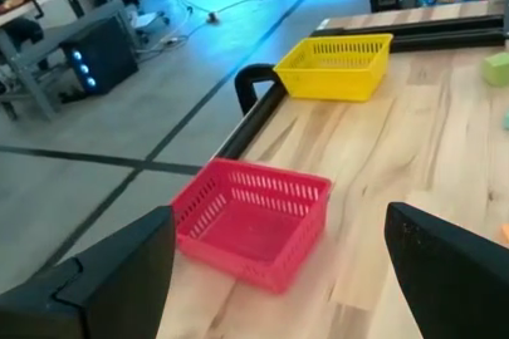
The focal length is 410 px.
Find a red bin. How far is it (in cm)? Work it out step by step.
Location: (253, 221)
Edge pixels: (186, 186), (315, 244)
Size in pixels = sqrt((315 - 186)**2 + (244 - 186)**2) = 141 px
True size ~ 15.4 cm
Distance from the camera = focal length * true size / size in pixels = 410 * 15.4 / 141 = 44.8 cm
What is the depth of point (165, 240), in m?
0.095
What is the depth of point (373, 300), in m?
0.338
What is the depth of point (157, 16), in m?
4.302
